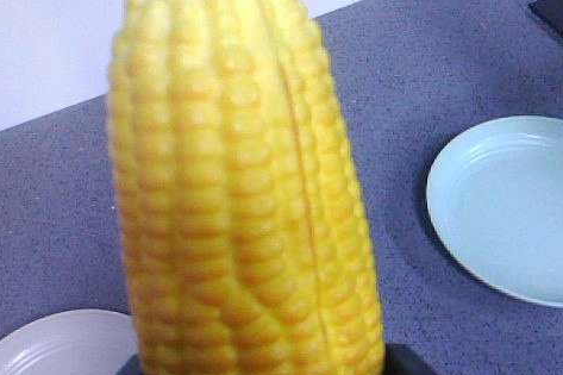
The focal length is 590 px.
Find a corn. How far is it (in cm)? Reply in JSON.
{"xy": [249, 262], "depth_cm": 8.7}
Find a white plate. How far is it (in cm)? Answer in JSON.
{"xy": [543, 205], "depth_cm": 50.7}
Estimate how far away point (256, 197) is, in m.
0.086
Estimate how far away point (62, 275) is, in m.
0.512
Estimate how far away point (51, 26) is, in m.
0.548
